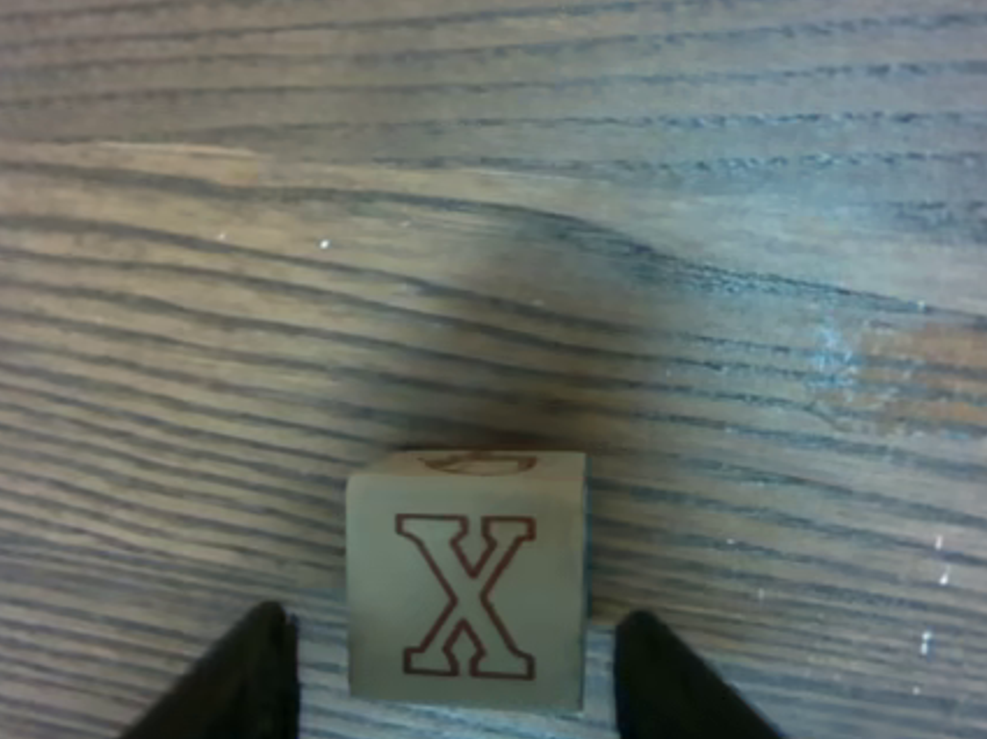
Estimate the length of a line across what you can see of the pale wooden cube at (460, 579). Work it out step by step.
Real size ≈ 2.9 cm
Opposite edges: (349, 579), (584, 579)
Apparent size = 584 - 349 = 235 px
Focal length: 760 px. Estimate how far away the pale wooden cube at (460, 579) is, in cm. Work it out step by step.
Distance from the camera = focal length × real size / apparent size = 760 × 2.9 / 235 = 9.4 cm
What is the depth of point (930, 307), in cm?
11.5
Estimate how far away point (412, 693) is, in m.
0.093
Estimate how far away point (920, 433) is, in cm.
11.5
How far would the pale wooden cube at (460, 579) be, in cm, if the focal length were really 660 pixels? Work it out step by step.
Distance from the camera = focal length × real size / apparent size = 660 × 2.9 / 235 = 8.1 cm
